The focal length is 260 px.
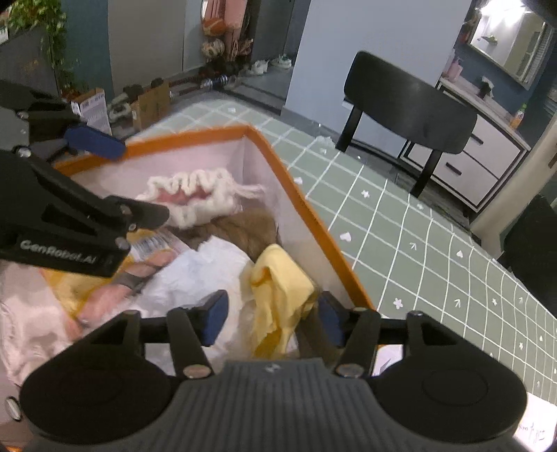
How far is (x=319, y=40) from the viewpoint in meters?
1.318

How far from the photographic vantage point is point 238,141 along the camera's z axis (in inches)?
9.03

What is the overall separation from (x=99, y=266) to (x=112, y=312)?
0.305ft

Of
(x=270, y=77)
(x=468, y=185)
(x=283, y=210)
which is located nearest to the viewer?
(x=283, y=210)

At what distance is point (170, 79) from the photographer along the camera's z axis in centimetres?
192.6

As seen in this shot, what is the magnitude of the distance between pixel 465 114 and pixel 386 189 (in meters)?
0.472

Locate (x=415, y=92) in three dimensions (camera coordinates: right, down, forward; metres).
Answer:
(0.374, -0.381, 0.546)

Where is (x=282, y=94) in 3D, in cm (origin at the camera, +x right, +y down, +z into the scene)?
(6.5, -131.0, 216.4)

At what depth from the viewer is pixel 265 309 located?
6.15 inches

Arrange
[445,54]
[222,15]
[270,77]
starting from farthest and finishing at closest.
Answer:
1. [270,77]
2. [222,15]
3. [445,54]

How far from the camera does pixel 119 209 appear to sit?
0.356ft

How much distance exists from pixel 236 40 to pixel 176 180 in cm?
261.8

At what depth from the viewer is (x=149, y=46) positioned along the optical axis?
153.3cm

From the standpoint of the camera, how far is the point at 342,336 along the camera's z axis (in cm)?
8.8

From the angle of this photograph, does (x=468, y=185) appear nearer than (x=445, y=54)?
No

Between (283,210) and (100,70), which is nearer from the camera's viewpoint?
(283,210)

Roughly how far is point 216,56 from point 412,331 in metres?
2.708

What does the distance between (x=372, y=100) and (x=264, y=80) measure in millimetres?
2092

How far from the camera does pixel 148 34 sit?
1.437 meters

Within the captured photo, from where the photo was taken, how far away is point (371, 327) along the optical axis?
7.8 cm

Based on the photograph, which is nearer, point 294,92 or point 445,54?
point 445,54

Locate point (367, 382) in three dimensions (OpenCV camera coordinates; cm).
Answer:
(2.2, 3.4, 5.1)

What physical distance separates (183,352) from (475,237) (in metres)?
2.043
